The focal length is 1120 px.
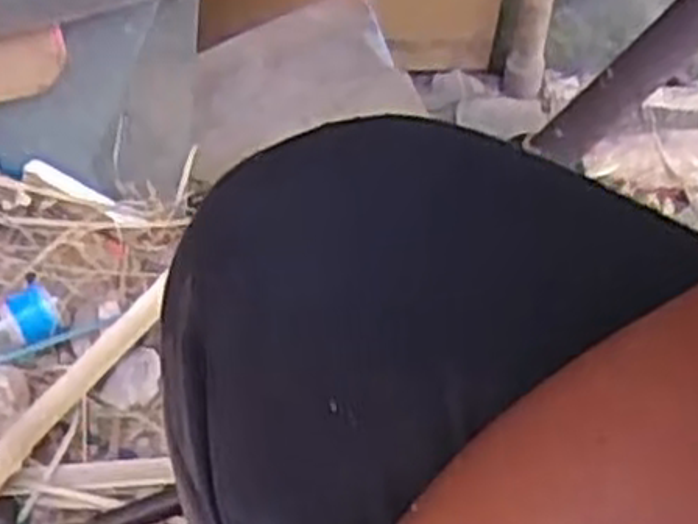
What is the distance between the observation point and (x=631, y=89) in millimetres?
943

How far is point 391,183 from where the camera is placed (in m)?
0.388

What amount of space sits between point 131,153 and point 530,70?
0.381m

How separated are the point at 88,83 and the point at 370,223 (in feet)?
1.881

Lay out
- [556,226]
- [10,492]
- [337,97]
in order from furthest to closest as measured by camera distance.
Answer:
1. [337,97]
2. [10,492]
3. [556,226]

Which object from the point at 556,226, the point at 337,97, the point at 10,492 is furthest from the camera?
the point at 337,97

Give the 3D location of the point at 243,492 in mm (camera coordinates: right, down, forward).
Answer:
(-33, 72, 350)

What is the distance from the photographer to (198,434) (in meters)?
0.352

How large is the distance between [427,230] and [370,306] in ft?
0.117

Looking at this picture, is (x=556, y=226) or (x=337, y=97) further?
(x=337, y=97)

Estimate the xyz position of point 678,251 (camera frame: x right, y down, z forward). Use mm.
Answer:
(107, -3, 377)

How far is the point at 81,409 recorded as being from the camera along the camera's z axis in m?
0.810

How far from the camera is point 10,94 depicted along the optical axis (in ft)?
2.961

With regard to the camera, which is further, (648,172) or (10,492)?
(648,172)

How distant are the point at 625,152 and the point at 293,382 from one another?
0.735m

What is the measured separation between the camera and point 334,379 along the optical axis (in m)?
0.347

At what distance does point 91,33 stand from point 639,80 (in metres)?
0.442

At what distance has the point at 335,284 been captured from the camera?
0.363 metres

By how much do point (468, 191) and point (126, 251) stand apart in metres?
0.562

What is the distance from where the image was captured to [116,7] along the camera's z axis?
856mm

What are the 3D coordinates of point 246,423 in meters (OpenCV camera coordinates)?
(-0.031, 0.050, 0.342)

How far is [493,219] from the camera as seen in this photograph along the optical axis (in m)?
0.376
